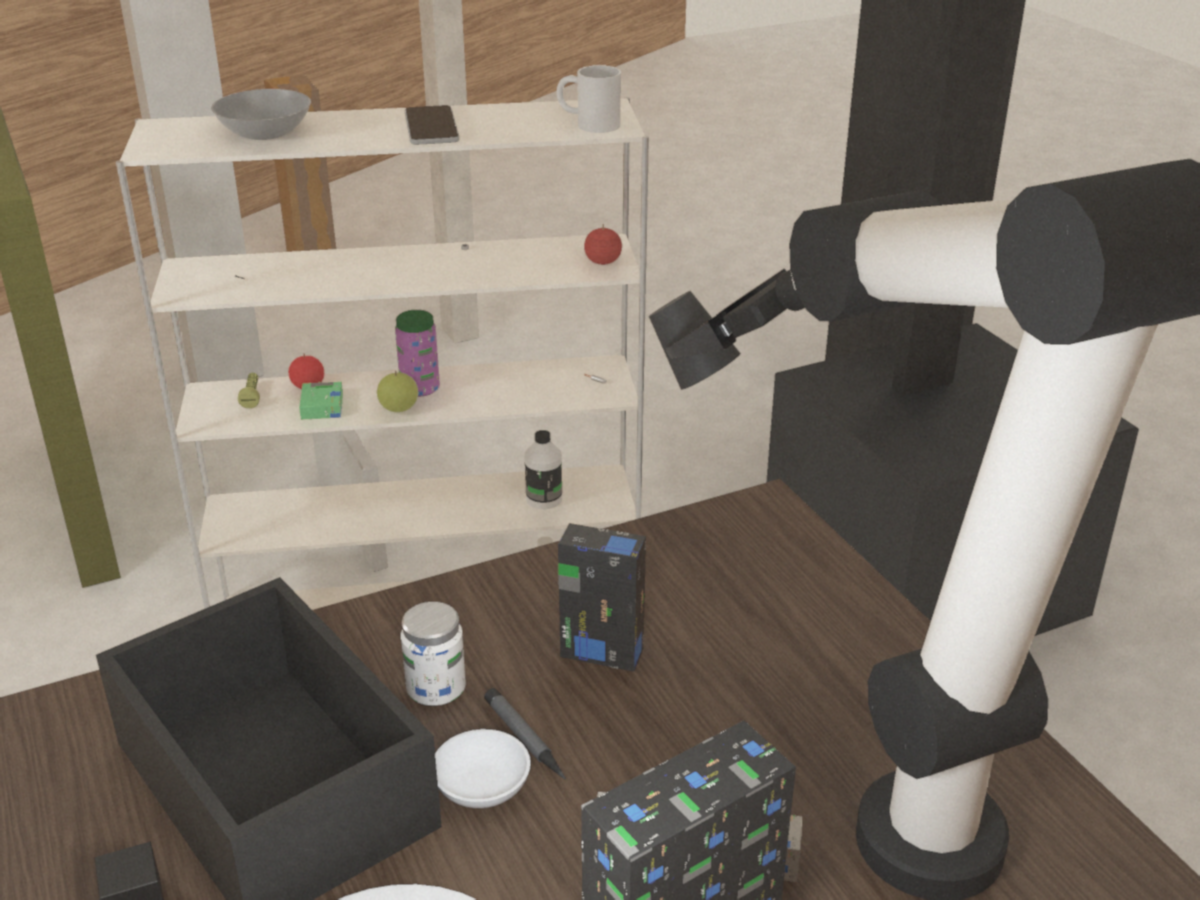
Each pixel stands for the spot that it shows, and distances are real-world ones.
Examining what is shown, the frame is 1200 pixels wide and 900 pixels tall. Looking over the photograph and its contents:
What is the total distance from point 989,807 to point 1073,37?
5585mm

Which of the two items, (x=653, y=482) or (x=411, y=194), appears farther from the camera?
(x=411, y=194)

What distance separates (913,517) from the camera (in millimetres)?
2343

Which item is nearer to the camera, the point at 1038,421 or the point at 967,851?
the point at 1038,421

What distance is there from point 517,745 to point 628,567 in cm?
21.4

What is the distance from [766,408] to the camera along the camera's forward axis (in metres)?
3.406

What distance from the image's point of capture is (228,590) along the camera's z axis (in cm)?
279.6

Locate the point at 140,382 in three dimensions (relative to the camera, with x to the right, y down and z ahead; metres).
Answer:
(-1.176, -0.173, 3.513)

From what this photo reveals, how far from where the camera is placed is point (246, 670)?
1.459 m

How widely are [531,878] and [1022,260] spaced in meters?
0.719

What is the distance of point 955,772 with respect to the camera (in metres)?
1.191

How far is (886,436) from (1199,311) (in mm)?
1561

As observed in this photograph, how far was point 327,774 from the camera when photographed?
136.9 cm

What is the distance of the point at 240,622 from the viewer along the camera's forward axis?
1.426 meters

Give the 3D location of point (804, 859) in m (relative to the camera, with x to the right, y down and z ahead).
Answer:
(0.191, 0.383, 1.283)

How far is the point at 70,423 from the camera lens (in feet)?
8.566

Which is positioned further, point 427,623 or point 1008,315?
point 1008,315

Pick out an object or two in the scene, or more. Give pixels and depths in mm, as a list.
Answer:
- block [129, 874]: 1206 mm
- box [601, 596]: 1458 mm
